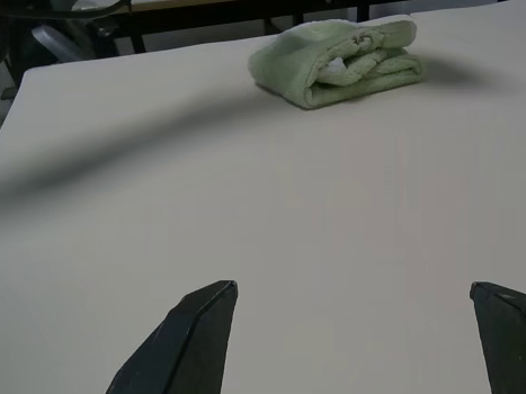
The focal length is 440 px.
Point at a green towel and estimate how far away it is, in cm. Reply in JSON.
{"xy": [318, 64], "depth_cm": 43.9}
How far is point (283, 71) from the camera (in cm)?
46.6
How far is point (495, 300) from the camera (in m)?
0.110
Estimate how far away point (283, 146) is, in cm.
38.8
